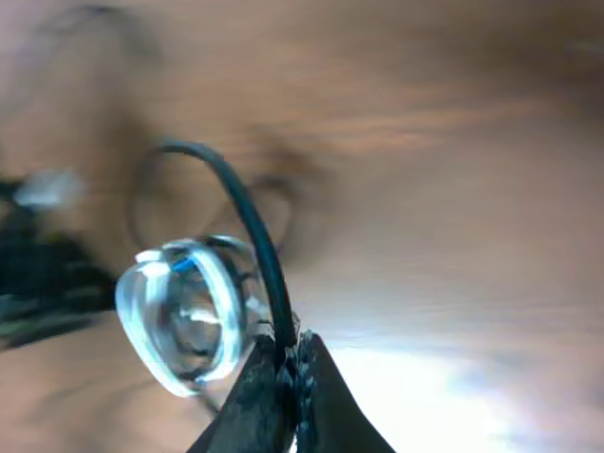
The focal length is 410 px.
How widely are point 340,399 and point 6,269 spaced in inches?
10.69

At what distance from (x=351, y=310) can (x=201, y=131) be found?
0.229 metres

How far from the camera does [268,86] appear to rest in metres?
0.394

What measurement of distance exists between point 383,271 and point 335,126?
5.35 inches

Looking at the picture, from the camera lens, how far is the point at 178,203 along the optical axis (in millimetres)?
414

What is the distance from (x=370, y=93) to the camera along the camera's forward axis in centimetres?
36.5

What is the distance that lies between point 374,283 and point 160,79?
0.308 meters

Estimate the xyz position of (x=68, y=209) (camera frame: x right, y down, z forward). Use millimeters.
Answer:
(-270, -20, 456)

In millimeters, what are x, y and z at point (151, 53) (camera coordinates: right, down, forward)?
(-165, -190, 436)

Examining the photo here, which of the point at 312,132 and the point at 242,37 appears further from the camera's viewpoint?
the point at 242,37

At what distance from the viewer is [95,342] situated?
43.2 cm

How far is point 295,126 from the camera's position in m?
0.383

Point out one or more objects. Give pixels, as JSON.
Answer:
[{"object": "black cable", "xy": [261, 237]}, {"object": "blurred white coil", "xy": [184, 313]}]

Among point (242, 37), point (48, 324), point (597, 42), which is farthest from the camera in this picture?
point (242, 37)

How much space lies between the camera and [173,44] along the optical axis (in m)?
0.429

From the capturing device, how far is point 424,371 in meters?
0.337

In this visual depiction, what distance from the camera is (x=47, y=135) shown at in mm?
473

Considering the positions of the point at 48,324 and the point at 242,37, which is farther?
the point at 242,37
